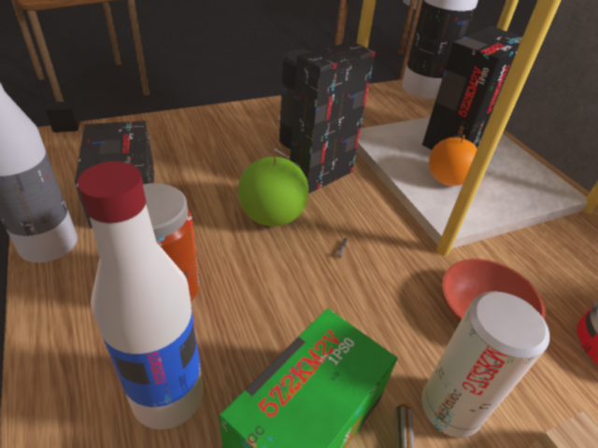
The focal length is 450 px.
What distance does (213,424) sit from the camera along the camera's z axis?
367 mm

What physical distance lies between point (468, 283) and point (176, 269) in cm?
33.6

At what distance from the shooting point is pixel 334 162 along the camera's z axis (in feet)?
1.947

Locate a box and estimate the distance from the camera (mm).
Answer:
(329, 111), 525 mm

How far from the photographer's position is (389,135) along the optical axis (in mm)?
689

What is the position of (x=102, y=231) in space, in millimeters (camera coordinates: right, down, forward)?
(-102, 4, 231)

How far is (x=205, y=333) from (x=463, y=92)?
44.5 centimetres

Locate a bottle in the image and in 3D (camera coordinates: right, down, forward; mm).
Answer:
[141, 301], at (-92, 45, 260)

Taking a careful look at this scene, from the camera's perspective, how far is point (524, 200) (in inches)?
23.38

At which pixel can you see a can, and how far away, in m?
(483, 362), 0.300 m

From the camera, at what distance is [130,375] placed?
30.4cm

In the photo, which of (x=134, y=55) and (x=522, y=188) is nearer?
(x=522, y=188)

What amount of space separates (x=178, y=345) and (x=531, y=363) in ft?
0.764

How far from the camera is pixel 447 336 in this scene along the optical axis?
0.446m

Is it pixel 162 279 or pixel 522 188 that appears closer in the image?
pixel 162 279

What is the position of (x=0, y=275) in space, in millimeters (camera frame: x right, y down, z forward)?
(-871, 151, 1304)

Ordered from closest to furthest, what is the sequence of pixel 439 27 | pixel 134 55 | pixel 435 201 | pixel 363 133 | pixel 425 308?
pixel 425 308, pixel 435 201, pixel 363 133, pixel 439 27, pixel 134 55

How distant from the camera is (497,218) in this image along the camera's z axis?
0.561 m

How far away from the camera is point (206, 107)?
0.742 meters

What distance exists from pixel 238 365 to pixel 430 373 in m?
0.177
